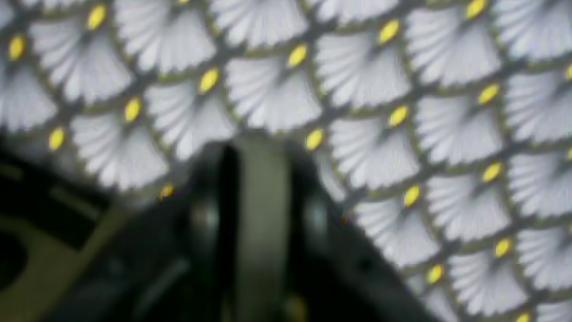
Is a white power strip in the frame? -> no
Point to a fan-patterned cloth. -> 399,37
